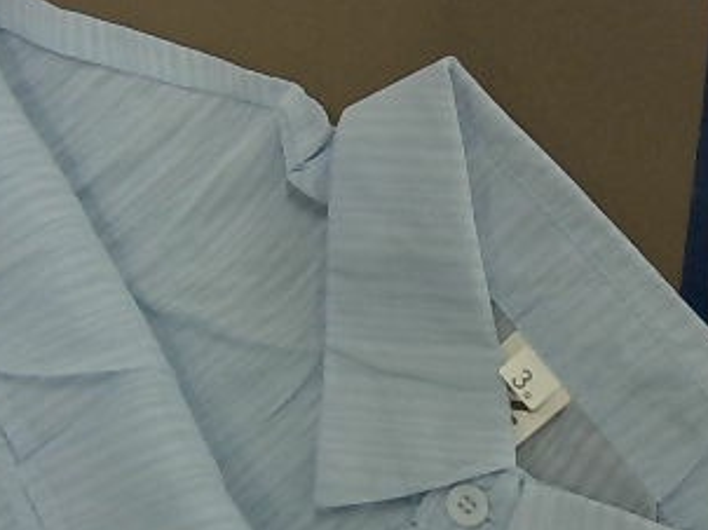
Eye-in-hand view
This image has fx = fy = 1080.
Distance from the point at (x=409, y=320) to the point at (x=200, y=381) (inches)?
2.7 inches or so.
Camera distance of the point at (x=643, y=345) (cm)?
Depth: 29.9 centimeters.
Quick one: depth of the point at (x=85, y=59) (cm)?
It's about 36.6 centimeters away.
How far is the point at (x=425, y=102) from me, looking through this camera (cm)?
The point at (x=425, y=102) sits about 32.2 centimeters away.
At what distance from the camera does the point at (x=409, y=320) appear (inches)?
It's 12.6 inches away.
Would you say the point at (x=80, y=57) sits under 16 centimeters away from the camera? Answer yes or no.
no
